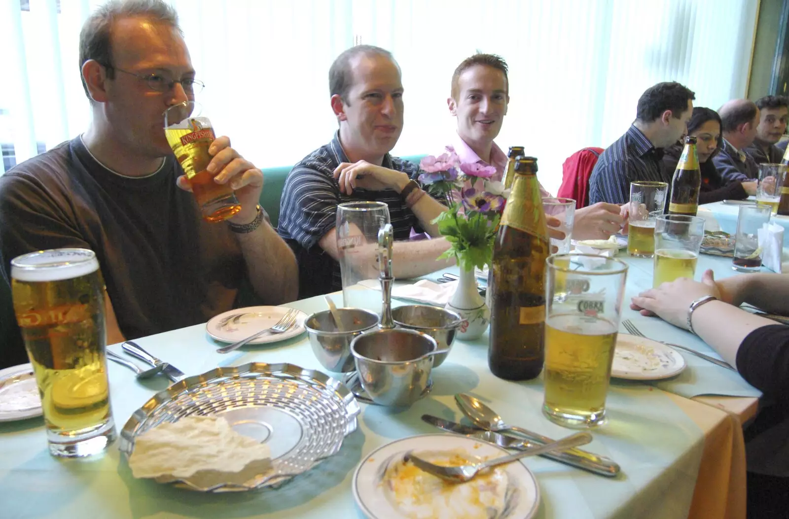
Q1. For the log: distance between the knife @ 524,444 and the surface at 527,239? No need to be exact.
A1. ~10 inches.

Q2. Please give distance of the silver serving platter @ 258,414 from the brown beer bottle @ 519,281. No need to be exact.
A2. ~13 inches.

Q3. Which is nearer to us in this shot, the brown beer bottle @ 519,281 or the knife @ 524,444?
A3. The knife.

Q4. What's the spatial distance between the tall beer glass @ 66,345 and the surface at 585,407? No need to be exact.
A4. ~20 inches.

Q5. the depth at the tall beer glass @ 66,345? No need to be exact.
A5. ~24 inches.

